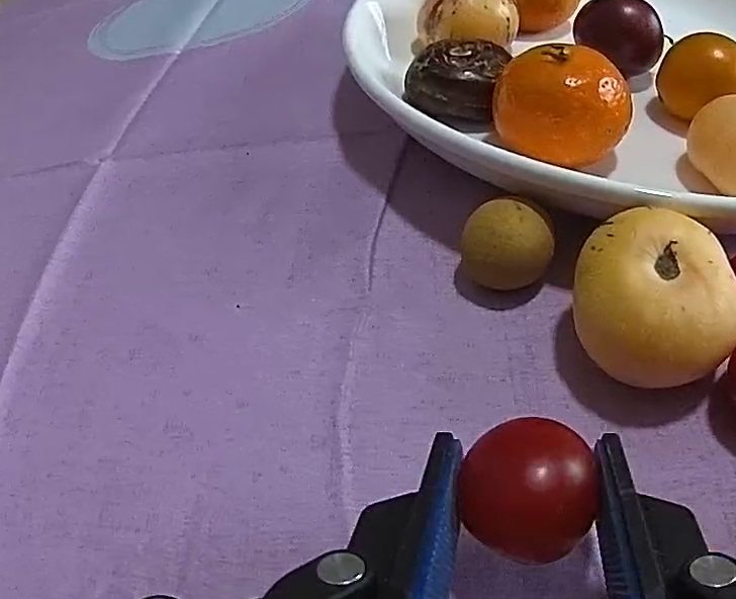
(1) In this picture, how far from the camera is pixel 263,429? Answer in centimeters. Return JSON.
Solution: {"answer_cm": 16.0}
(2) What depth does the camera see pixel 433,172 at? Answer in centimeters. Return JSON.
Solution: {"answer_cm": 22.3}
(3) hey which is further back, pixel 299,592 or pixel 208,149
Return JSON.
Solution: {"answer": "pixel 208,149"}
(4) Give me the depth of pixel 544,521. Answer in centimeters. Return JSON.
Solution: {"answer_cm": 9.9}
